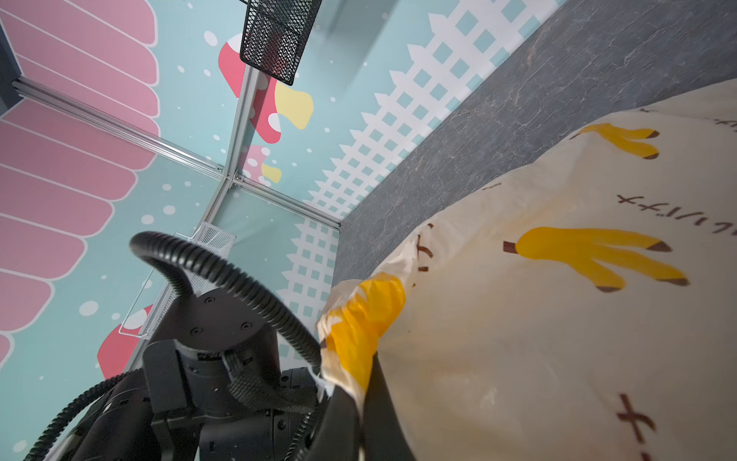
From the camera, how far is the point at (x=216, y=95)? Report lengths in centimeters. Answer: 66.1 centimeters.
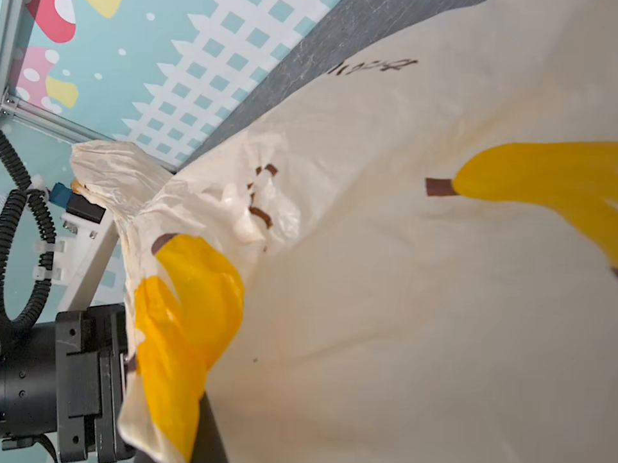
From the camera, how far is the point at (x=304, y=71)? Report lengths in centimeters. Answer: 61.9 centimeters.
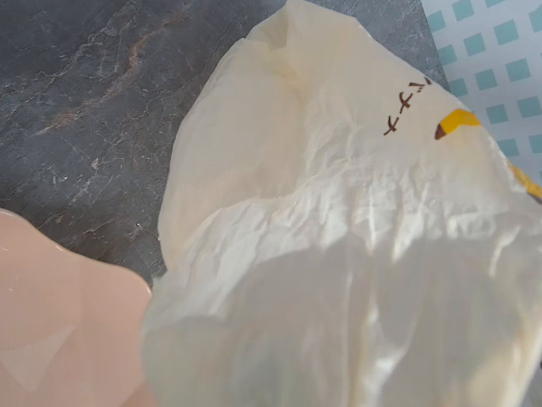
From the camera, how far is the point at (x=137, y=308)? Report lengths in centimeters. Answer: 24.9 centimeters.
